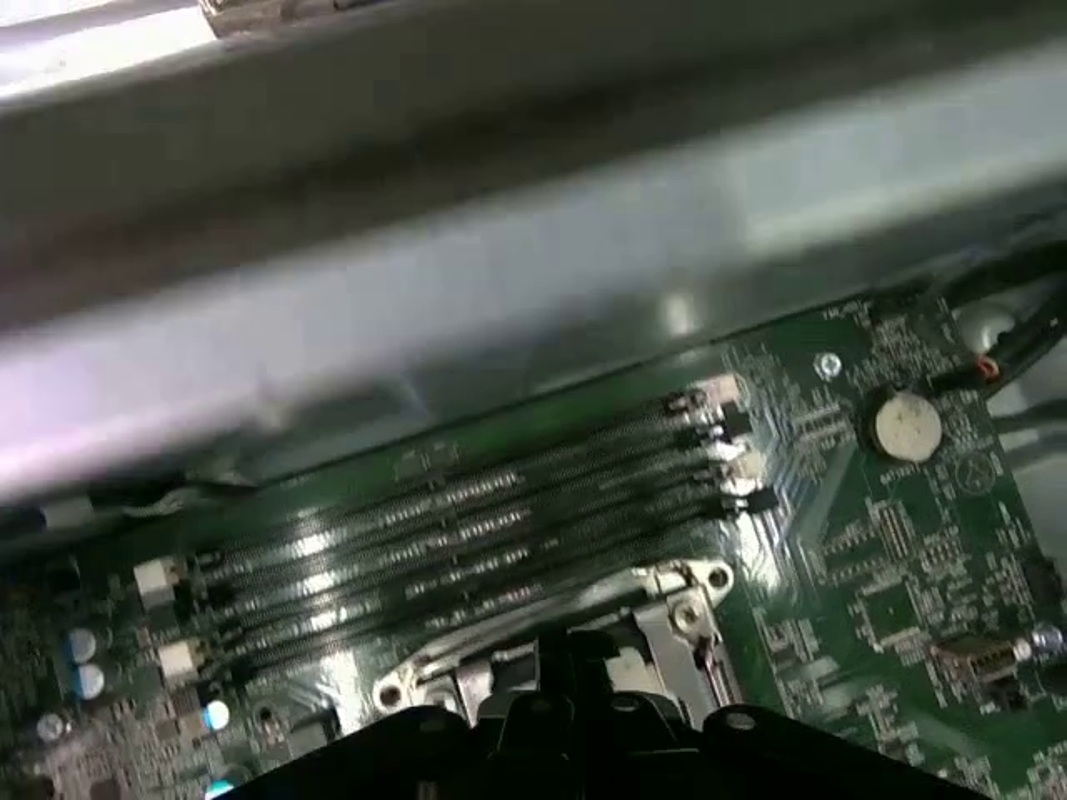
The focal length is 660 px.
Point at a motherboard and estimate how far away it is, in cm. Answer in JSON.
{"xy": [779, 475], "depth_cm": 18.9}
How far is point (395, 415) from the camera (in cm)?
15.2
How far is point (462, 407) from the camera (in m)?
0.164
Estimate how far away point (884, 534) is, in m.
0.190
